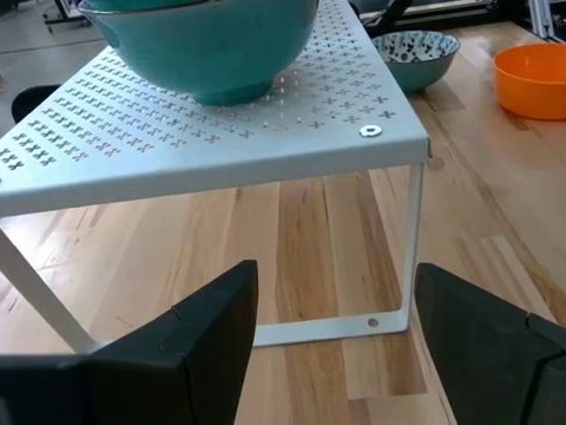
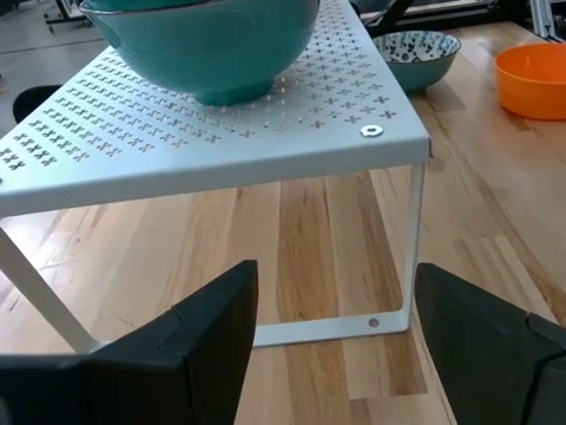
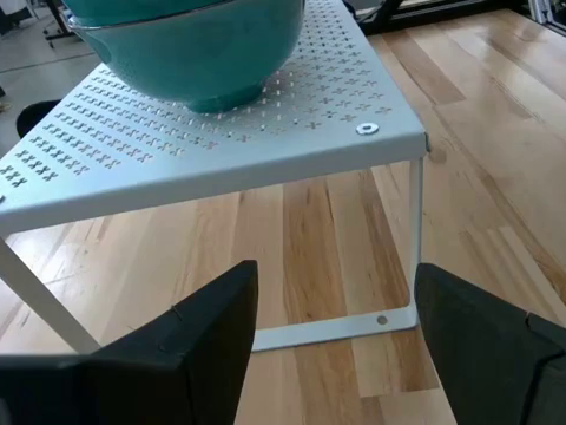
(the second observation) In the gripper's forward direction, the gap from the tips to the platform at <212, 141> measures 8 cm.
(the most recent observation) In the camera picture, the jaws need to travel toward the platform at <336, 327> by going down.
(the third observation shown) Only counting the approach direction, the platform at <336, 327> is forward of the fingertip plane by 11 cm.
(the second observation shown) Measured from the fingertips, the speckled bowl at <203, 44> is 11 cm away.
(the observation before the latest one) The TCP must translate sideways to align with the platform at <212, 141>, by 5 cm to the left.
